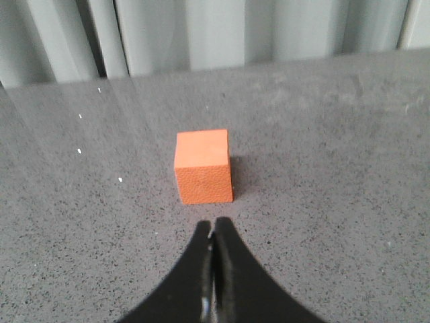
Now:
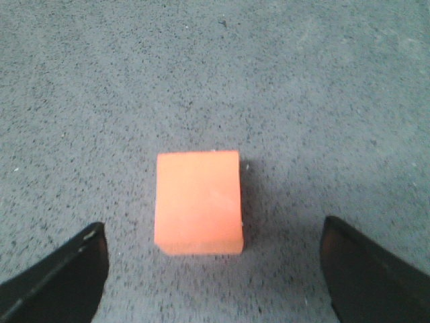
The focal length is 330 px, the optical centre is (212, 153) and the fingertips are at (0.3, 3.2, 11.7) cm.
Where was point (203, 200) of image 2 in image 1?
[205, 149]
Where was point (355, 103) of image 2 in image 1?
[310, 126]
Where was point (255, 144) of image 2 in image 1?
[243, 148]
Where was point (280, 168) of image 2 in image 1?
[260, 159]
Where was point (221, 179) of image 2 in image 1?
[216, 140]
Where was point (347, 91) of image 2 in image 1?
[305, 121]
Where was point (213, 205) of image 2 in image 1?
[211, 151]
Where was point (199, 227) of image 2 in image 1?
[201, 160]
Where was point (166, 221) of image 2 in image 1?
[182, 158]
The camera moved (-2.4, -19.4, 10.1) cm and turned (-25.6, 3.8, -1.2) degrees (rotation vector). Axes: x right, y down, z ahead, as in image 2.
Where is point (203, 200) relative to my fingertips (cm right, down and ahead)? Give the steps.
Match in image 1: (205, 149)
Lens distortion: small
Corrected for the turn = (205, 149) rotated by (25.6, -3.8, 1.2) degrees = (182, -11)
Shift in y = -11 - 200 = -211 px
Pixels from centre = -11 - 153 = -164 px
Depth = (focal length * move down - pixels from centre * move ahead) / shift = (330 * (-19.4) - (-164) * 10.1) / (-211) = (-6402 - (-1656.4)) / (-211) = -4745.6 / (-211) = 22.5 cm
Right of the camera = (x - centre x) * depth / focal length = (203 - 212) * 22.5 / 330 = -0.6 cm
Down from the camera = (y - centre y) * depth / focal length = (200 - 153) * 22.5 / 330 = 3.2 cm
From the fingertips = (right, down, depth) - fingertips = (-0.6, 3.2, 22.5) - (0.3, 3.2, 11.7) = (-0.9, 0.0, 10.8) cm
Between the fingers? no
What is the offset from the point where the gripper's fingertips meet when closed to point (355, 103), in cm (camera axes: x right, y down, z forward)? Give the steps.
Match in image 1: (310, 126)
Lens distortion: small
Corrected for the turn = (310, 126) rotated by (25.6, -3.8, 1.2) degrees = (301, -35)
Shift in y = -35 - 103 = -138 px
Pixels from centre = -35 - 153 = -188 px
Depth = (focal length * move down - pixels from centre * move ahead) / shift = (330 * (-19.4) - (-188) * 10.1) / (-138) = (-6402 - (-1898.8)) / (-138) = -4503.2 / (-138) = 32.6 cm
Right of the camera ≈ 13.9 cm
Down from the camera ≈ -4.9 cm
From the fingertips = (right, down, depth) - fingertips = (13.9, -4.9, 32.6) - (0.3, 3.2, 11.7) = (13.6, -8.1, 20.9) cm
Between the fingers? no
